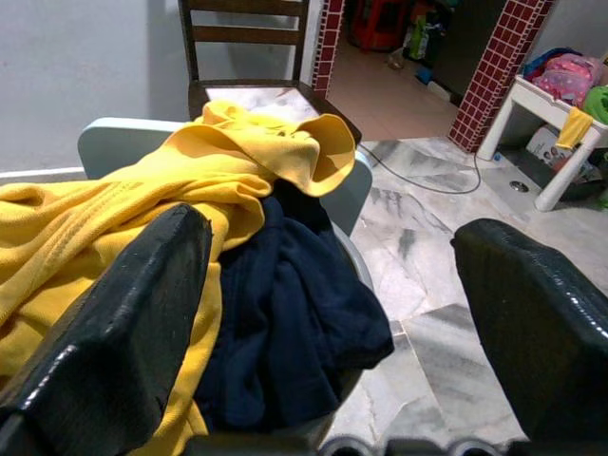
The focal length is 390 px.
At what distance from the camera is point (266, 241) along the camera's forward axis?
274mm

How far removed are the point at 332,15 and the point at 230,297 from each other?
3.856 ft

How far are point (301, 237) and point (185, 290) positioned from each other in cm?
21.0

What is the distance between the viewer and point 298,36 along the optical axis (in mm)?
1134

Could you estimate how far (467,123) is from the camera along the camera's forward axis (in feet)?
5.698

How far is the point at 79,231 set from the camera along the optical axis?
206 millimetres

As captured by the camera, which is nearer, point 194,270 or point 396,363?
point 194,270

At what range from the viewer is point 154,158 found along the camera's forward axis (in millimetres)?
296

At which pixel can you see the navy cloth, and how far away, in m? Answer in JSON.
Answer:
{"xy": [286, 324], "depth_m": 0.251}

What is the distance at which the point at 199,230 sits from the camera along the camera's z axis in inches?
3.75

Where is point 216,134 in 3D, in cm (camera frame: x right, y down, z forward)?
(-6.9, -7.1, 29.7)

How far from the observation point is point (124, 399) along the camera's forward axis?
0.062m

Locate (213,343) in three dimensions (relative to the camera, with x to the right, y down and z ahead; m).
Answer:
(-0.058, 0.074, 0.241)

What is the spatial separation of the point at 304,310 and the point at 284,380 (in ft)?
0.151

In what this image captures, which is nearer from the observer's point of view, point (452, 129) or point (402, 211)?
point (402, 211)

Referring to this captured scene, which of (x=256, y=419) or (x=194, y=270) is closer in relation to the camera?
(x=194, y=270)

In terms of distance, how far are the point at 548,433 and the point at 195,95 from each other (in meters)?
1.077

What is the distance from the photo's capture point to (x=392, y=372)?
947mm
